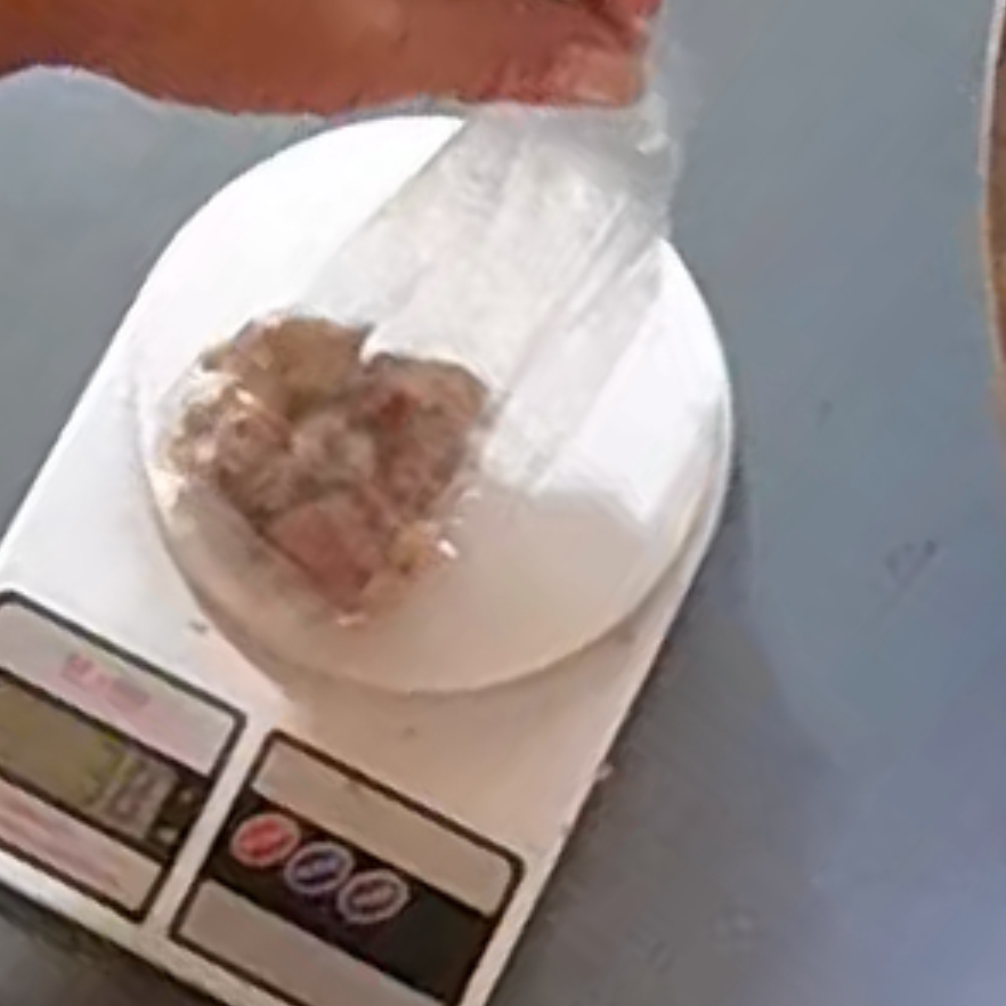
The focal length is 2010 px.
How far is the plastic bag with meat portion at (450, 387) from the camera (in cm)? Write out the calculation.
Edges: (168, 519), (650, 86)
Physical size ≈ 14.1 cm
Apparent size = sqrt((650 - 168)^2 + (519 - 86)^2) = 648 px
Distance from the camera = focal length * physical size / apparent size = 2010 * 14.1 / 648 = 43.7 cm
